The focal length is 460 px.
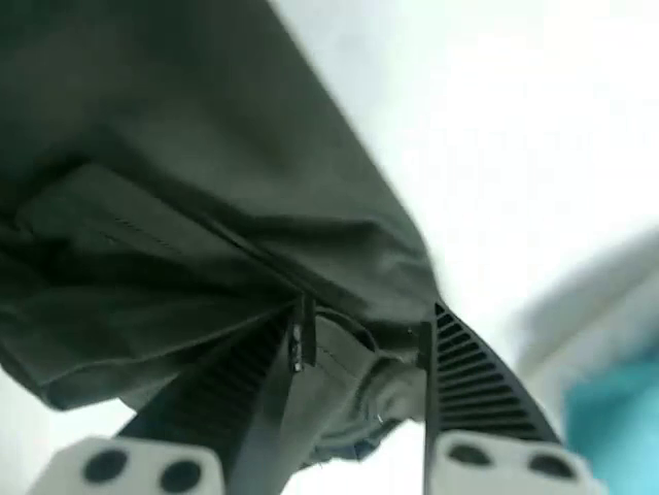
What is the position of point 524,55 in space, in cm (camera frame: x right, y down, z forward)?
(6.3, -6.5, 15.9)

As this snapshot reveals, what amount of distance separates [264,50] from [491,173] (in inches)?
3.57

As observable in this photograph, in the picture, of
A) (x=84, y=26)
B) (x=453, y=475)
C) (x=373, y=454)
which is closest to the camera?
(x=453, y=475)

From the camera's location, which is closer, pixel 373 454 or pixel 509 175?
pixel 509 175

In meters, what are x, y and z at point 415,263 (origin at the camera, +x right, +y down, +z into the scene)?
(0.028, 0.006, 0.174)

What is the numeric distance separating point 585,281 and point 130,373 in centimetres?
17.8

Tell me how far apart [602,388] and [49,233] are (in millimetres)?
200

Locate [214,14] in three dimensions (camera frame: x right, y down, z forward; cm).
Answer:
(-3.9, -7.2, 14.5)

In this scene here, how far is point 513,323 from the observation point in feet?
0.632

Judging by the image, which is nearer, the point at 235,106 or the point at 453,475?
the point at 453,475

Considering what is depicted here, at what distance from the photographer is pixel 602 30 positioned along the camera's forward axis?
158 mm

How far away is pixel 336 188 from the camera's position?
16.3cm

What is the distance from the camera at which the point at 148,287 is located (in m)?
0.163

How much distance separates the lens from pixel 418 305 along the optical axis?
175mm

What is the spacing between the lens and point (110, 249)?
15.8cm

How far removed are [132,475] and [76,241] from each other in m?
0.110

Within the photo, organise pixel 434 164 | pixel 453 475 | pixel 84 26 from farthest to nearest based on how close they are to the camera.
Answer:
pixel 434 164 > pixel 84 26 > pixel 453 475

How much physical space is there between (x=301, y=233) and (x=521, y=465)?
10.7cm

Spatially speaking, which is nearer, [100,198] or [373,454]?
[100,198]

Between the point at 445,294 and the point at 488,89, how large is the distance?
7.8cm

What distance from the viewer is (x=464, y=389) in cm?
9.6

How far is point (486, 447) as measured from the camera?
7.7 centimetres

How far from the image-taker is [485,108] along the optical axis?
163mm
